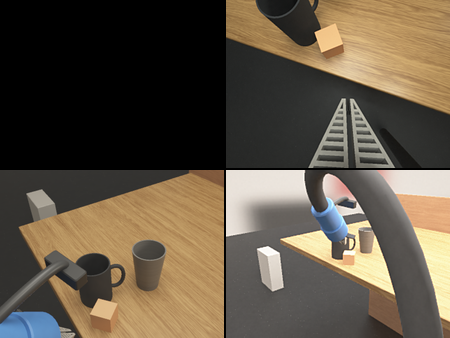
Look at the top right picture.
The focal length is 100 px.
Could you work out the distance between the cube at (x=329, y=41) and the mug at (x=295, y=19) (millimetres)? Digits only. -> 72
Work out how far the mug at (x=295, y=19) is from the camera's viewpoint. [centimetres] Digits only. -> 17.9
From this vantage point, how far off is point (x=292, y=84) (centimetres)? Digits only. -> 127.7
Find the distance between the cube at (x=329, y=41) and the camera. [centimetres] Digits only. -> 21.7
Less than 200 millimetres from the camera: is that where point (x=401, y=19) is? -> no
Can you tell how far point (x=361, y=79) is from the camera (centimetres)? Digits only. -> 25.2
